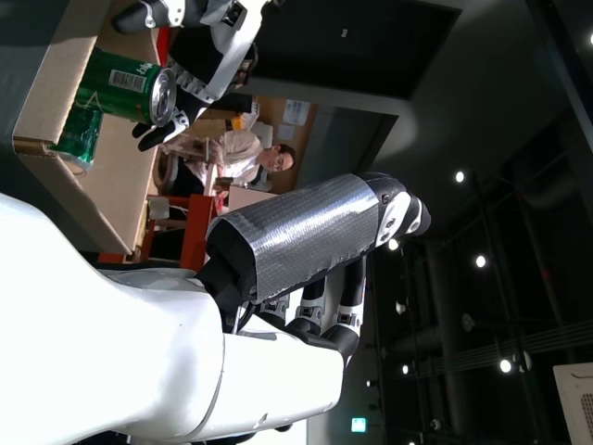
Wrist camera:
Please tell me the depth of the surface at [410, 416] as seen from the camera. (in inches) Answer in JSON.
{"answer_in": 198.1}

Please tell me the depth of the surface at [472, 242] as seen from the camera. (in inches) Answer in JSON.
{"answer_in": 191.0}

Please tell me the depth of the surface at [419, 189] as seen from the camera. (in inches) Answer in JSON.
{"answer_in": 190.1}

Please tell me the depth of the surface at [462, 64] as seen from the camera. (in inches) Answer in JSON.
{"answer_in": 126.6}

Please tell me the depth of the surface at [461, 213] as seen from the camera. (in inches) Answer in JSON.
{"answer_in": 200.5}

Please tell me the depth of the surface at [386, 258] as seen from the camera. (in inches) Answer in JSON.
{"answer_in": 231.9}

